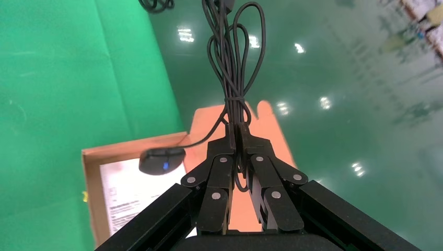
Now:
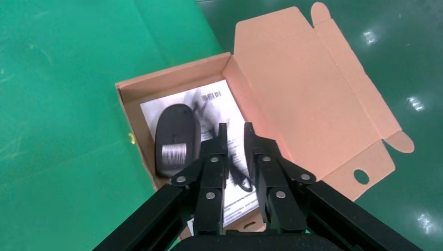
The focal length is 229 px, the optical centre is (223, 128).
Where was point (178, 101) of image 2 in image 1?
[135, 165]
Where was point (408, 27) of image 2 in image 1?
[337, 121]
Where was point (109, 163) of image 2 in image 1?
[57, 219]
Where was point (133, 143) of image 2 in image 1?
[85, 201]
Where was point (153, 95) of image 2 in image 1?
[113, 159]
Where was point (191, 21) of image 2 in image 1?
[161, 95]
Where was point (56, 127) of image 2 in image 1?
[13, 180]
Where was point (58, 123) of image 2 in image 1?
[17, 176]
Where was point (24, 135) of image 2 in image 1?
out of view
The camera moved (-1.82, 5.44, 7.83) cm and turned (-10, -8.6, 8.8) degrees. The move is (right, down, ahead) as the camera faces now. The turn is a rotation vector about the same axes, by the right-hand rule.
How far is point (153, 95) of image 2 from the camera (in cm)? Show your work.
Same point in image 1: (113, 159)
Lens distortion: small
Without the rotation = (113, 159) rotated by (10, 8.6, -8.8) degrees = (156, 131)
Disparity in y = 131 - 95 = 36 px
Pixels from centre = 131 - 128 = 3 px
Depth = (focal length · move down - pixels from centre · move ahead) / disparity = (229 · 5.44 - 3 · 7.83) / 36 = (1245.76 - 23.49) / 36 = 1222.27 / 36 = 34.0 cm
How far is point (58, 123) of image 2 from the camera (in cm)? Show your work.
Same point in image 1: (17, 176)
Lens distortion: small
Without the rotation = (17, 176) rotated by (10, 8.6, -8.8) degrees = (82, 157)
Disparity in y = 157 - 123 = 34 px
Pixels from centre = 157 - 128 = 29 px
Depth = (focal length · move down - pixels from centre · move ahead) / disparity = (229 · 5.44 - 29 · 7.83) / 34 = (1245.76 - 227.07) / 34 = 1018.69 / 34 = 30.0 cm
